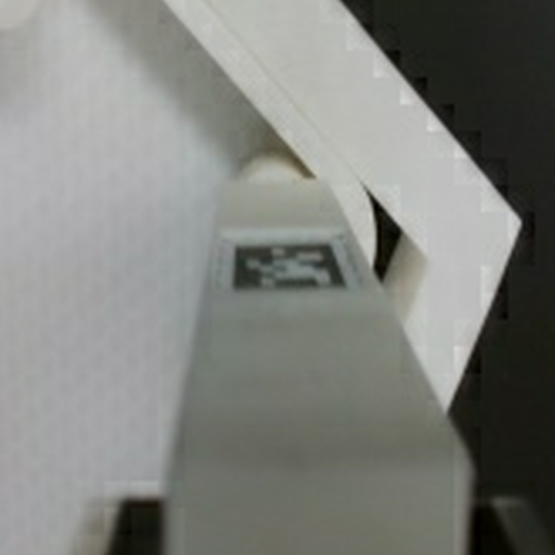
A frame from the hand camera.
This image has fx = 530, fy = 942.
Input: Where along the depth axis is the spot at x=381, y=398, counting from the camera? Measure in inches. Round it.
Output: The depth of the spot at x=381, y=398 is 3 inches.
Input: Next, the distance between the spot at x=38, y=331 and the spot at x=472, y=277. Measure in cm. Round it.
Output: Straight-line distance, the spot at x=38, y=331 to the spot at x=472, y=277: 14 centimeters.
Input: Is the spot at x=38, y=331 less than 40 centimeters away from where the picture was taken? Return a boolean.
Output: true
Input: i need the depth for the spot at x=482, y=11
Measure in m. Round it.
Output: The camera is separated from the spot at x=482, y=11 by 0.18 meters.
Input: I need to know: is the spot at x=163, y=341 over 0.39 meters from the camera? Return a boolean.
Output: false
